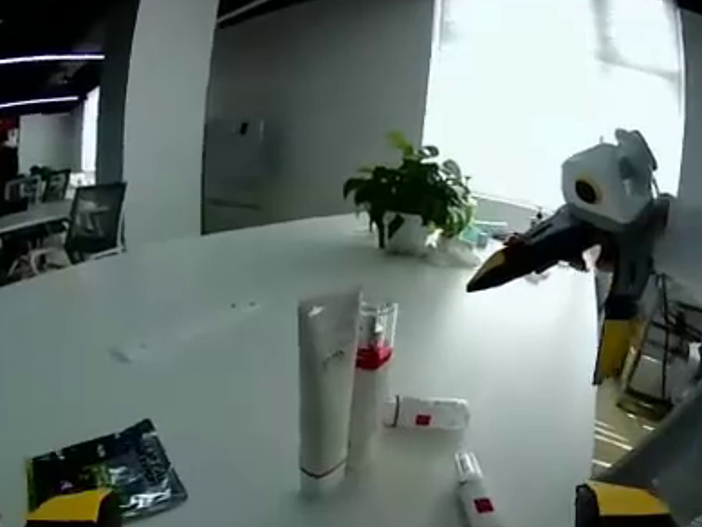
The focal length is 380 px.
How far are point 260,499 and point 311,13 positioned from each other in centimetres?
360.1

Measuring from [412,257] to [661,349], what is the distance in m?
1.661

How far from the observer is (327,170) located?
3.039m

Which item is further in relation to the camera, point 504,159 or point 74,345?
point 504,159

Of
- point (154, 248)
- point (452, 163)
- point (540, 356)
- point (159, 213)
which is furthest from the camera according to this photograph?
point (159, 213)

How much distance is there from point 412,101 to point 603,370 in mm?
2683

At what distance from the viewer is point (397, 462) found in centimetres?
33.2

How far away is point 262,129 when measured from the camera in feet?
10.623

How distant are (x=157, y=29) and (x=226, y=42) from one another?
4.732ft

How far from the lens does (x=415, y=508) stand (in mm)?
275

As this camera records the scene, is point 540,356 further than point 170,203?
No

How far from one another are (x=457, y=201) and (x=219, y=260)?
0.696 m

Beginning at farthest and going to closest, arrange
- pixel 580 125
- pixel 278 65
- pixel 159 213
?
pixel 278 65
pixel 159 213
pixel 580 125

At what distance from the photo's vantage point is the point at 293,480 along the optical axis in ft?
0.978

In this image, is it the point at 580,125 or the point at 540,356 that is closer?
the point at 540,356

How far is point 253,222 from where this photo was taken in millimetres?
3579

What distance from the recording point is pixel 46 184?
2.720 m

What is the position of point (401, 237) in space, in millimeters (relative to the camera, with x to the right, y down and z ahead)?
(149, -79, 1121)

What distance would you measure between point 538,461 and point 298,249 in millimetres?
879

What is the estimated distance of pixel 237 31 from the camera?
11.044ft

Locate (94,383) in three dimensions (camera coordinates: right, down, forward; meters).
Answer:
(-0.332, 0.142, 0.391)

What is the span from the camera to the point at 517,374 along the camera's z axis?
513 mm

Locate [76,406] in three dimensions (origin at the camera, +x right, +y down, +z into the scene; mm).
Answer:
(-330, 157, 342)
